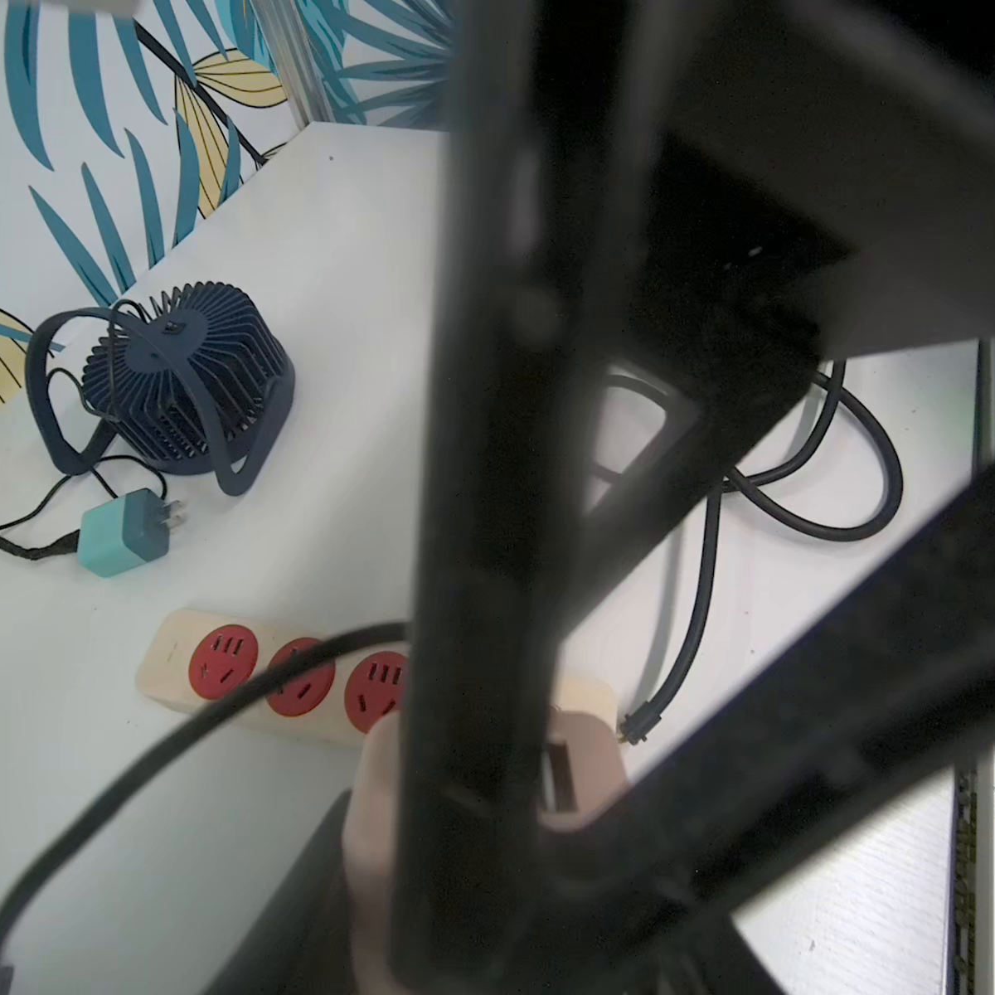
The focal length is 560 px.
Operator: In a coordinate system for this image where y increases upward, would the cream power strip get a higher y value than the dark blue fan?
Robot: No
Operator: To drag a selection box from the center of the dark blue fan to the center of the cream power strip in top-origin pixel coordinates, would the y displacement be positive or negative?
Robot: Positive
Operator: The cream power strip would fall on which page of a book spread, right or left, if the image is printed as-is?
Robot: Left
Operator: Suppose the cream power strip is slid to the right in the camera's view while the gripper stays still. Relative to the gripper, is the cream power strip moving toward it or away from it?
Robot: Toward it
Operator: Placing a thin print of this photo face down on a lightbox and looking down through the paper, which side would the dark blue fan appear on: right or left?
Robot: Right
Operator: Splitting the photo into two halves along a vertical line through the gripper, is the dark blue fan found in the right or left part?
Robot: Left
